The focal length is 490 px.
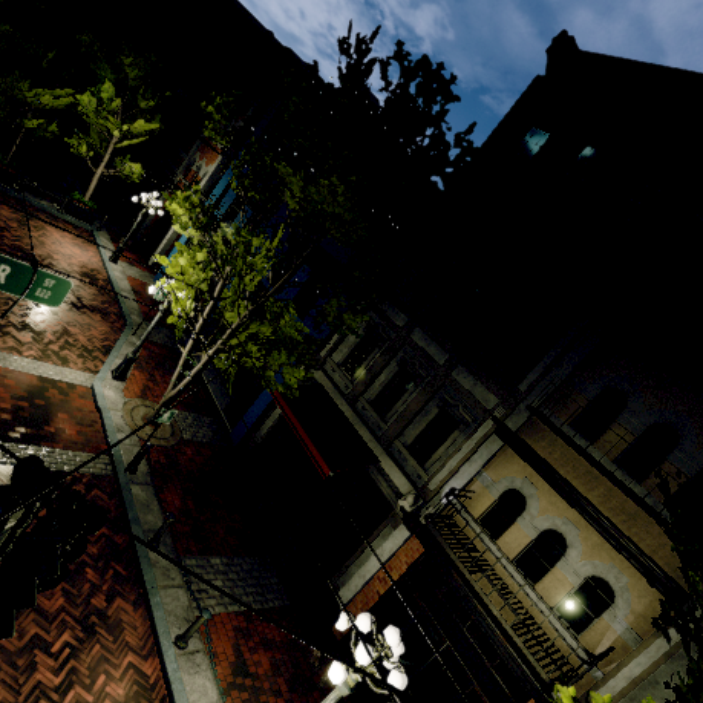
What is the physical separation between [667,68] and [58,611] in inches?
613

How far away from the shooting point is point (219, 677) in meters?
9.02

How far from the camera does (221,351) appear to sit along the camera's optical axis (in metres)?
12.5

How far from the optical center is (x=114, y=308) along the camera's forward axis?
17334 mm

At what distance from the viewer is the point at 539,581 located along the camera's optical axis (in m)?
10.3

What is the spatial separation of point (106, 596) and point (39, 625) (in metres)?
1.26

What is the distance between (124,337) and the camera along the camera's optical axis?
15894 mm

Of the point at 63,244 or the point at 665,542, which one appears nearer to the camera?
the point at 665,542

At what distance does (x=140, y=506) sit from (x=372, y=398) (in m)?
6.23

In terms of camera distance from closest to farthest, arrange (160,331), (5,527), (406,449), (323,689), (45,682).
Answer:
(5,527)
(45,682)
(323,689)
(406,449)
(160,331)

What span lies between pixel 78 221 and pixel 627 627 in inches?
934

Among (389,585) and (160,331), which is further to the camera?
(160,331)

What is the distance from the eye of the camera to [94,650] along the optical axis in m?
7.92

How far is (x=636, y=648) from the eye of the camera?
8.75m

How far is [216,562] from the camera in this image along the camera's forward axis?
1103 centimetres

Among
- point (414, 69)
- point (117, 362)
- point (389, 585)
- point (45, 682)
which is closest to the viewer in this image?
point (45, 682)

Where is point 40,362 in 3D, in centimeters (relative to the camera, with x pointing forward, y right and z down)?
(1225, -824, 27)

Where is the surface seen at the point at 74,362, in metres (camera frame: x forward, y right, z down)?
(13.25, -7.89, 0.29)

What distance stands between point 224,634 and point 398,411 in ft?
20.3

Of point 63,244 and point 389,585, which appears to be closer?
point 389,585

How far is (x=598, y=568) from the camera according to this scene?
9.63 metres

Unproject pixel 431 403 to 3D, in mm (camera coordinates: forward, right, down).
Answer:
(12350, 1875, 1212)

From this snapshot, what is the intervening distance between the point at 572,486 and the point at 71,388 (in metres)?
11.8
